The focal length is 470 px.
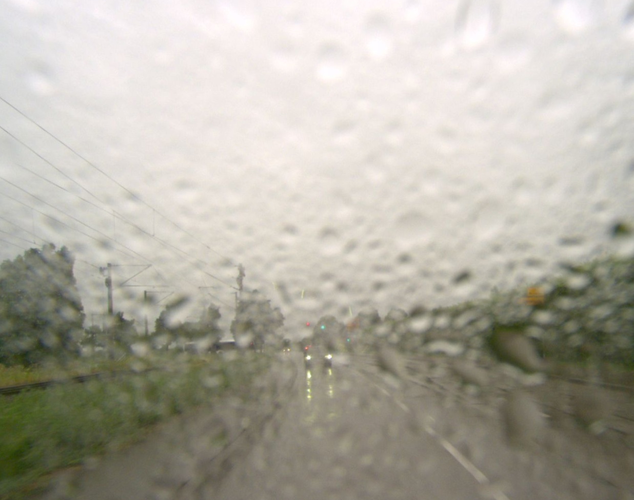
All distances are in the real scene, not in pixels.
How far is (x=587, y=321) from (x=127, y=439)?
16.9 meters

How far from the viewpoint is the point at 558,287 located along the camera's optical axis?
768 inches

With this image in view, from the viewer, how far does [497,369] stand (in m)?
20.1

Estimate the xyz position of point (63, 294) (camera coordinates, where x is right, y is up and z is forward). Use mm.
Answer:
(-17873, -3467, 34592)

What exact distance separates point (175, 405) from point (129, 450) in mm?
2646

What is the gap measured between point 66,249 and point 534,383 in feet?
112

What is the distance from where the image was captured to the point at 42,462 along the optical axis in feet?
16.3

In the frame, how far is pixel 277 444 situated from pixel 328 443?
0.88m

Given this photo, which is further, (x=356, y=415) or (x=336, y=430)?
(x=356, y=415)

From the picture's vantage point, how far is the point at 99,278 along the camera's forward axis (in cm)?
3092

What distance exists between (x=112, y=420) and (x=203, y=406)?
401cm

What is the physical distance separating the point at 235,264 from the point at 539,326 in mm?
18678

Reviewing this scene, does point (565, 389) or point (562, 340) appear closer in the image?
point (565, 389)

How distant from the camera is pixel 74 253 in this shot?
37.1 m

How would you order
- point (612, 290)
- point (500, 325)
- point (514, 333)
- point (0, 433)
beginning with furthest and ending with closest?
point (500, 325)
point (514, 333)
point (612, 290)
point (0, 433)

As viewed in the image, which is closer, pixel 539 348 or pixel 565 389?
pixel 565 389

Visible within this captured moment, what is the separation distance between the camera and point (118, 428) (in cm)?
678

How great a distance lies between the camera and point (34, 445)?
478cm

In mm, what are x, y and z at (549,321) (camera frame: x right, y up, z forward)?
(10554, -3216, 20191)

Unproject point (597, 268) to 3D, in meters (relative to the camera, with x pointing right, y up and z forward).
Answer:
(10.18, -0.71, 16.44)

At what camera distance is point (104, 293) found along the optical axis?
108ft

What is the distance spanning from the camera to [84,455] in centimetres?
609

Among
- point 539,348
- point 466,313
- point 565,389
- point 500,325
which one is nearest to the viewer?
point 565,389
